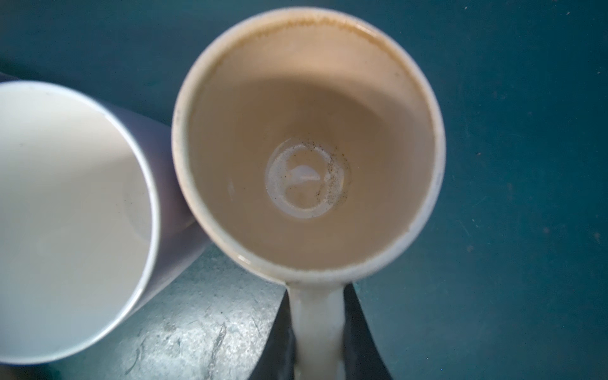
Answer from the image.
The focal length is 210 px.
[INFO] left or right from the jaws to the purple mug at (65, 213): left
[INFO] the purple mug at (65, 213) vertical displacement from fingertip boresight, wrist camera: up: 0.9 in
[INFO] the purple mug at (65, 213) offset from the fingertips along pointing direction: 1.0 in
